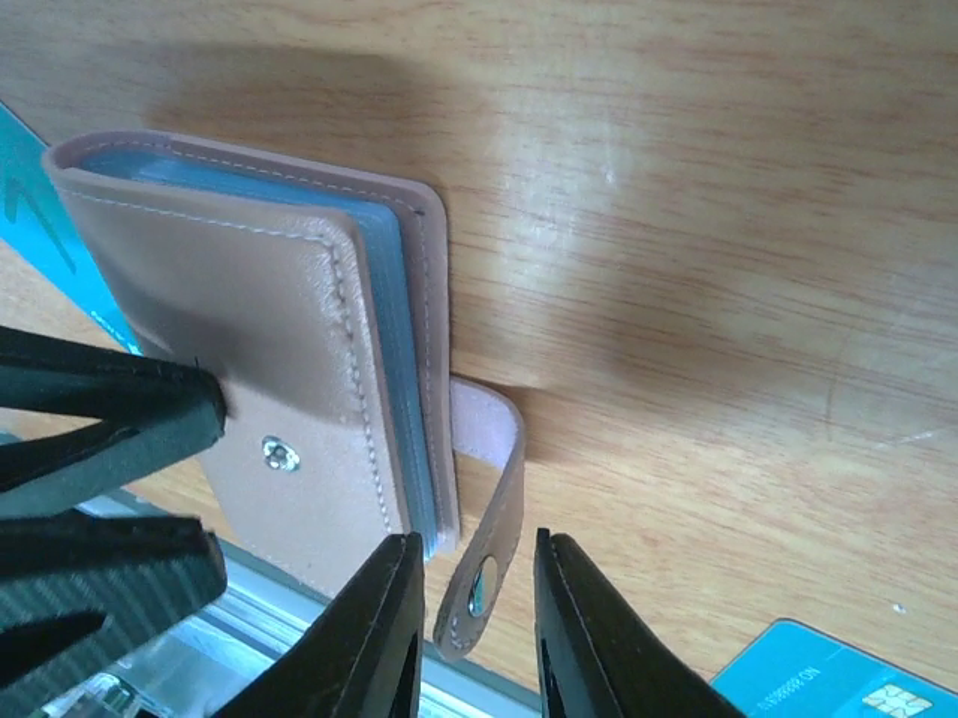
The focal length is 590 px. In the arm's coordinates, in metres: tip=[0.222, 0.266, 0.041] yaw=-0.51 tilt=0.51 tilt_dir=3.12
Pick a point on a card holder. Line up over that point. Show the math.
Card holder: pixel (291, 275)
Spot straight below the gripper: (494, 533)
Offset right in the image ≈ -0.038 m
Offset up in the image ≈ 0.039 m
Image right, in the arm's axes = (cos(yaw), sin(yaw)) = (cos(-0.51), sin(-0.51)) = (0.873, -0.488)
Image up, in the arm's axes = (-sin(yaw), cos(yaw)) = (0.488, 0.873)
Move = offset right × image right + offset up × image up = -0.038 × (0.873, -0.488) + 0.039 × (0.488, 0.873) = (-0.014, 0.053) m
Goal = tip + move = (0.222, 0.266) + (-0.014, 0.053) = (0.208, 0.319) m
Distance to move = √((-0.014)² + 0.053²) = 0.055 m
Already lined up (within 0.02 m)? 0.055 ≥ 0.02, so no
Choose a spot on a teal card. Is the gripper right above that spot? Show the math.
Teal card: pixel (797, 672)
Spot straight below the gripper: (494, 533)
Offset right in the image ≈ 0.061 m
Offset up in the image ≈ -0.050 m
Image right, in the arm's axes = (cos(yaw), sin(yaw)) = (cos(-0.51), sin(-0.51)) = (0.873, -0.488)
Image up, in the arm's axes = (-sin(yaw), cos(yaw)) = (0.488, 0.873)
Move = offset right × image right + offset up × image up = 0.061 × (0.873, -0.488) + (-0.050) × (0.488, 0.873) = (0.029, -0.073) m
Goal = tip + move = (0.222, 0.266) + (0.029, -0.073) = (0.251, 0.193) m
Distance to move = √(0.029² + (-0.073)²) = 0.079 m
Lined up (within 0.02 m)? 0.079 ≥ 0.02, so no
